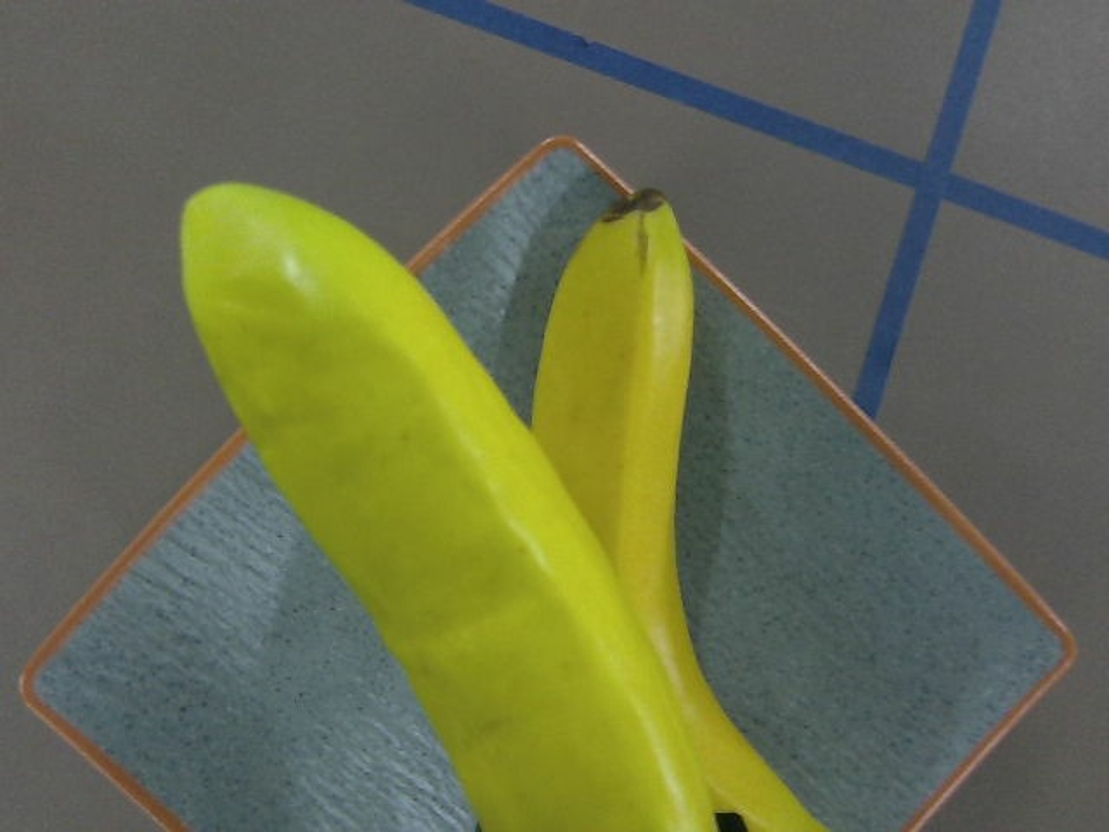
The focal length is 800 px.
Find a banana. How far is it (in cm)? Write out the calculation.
Pixel: (394, 446)
Edges: (345, 577), (544, 458)
Apparent span = √((544 - 345)² + (577 - 458)²) = 232 px
Real span ≈ 4.4 cm
Depth = focal length × real span / apparent span = 800 × 4.4 / 232 = 15.2 cm
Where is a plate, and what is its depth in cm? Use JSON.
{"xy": [872, 642], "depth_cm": 24.2}
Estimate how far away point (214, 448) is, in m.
0.274
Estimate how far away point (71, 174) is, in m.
0.269
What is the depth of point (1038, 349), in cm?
29.6
